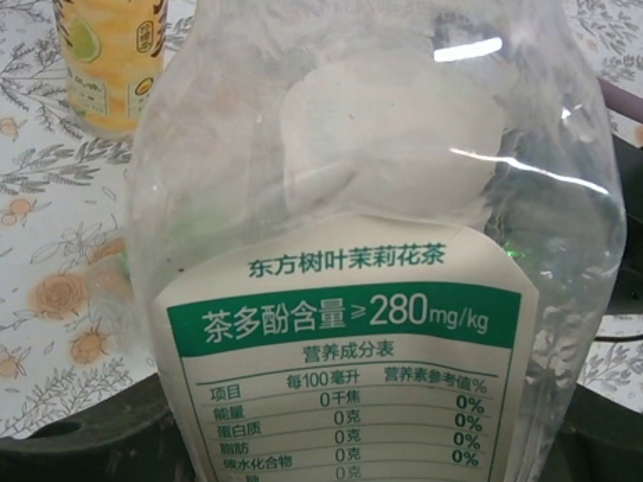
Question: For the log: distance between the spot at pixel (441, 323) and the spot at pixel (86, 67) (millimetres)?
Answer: 339 mm

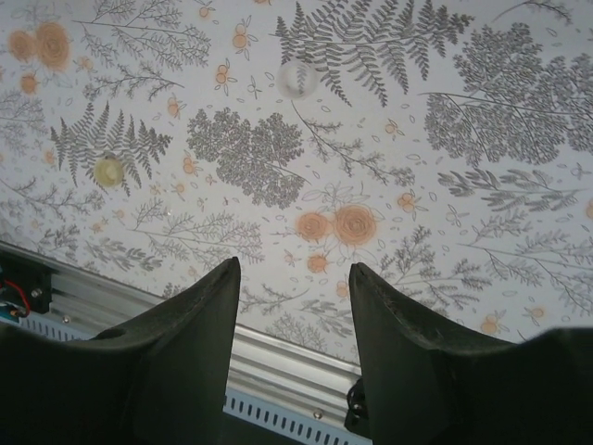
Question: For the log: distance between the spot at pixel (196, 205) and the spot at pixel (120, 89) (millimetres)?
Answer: 142 mm

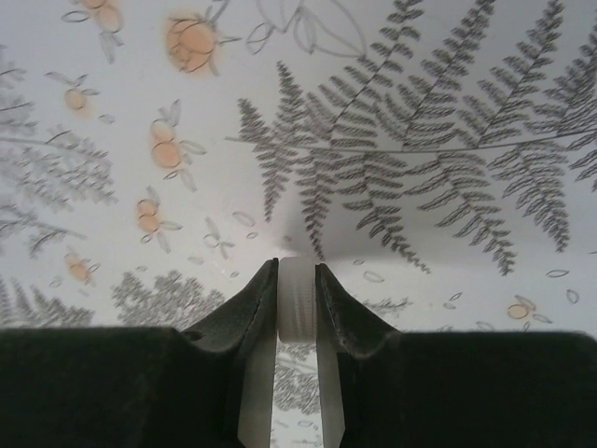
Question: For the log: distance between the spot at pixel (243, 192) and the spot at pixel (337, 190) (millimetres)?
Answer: 38 mm

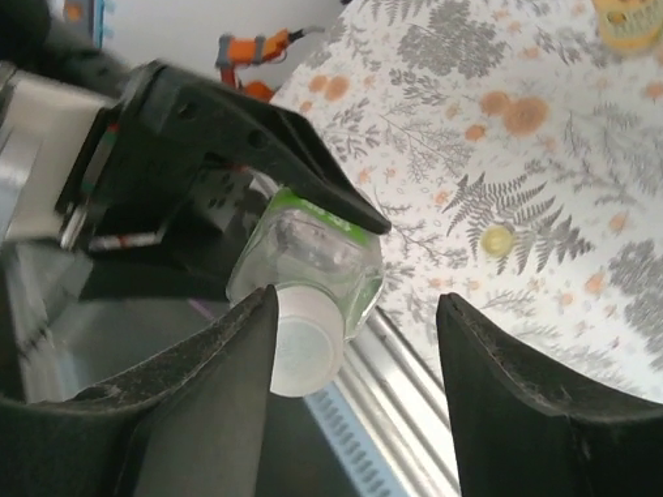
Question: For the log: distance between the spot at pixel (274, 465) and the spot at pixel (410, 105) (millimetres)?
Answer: 449 mm

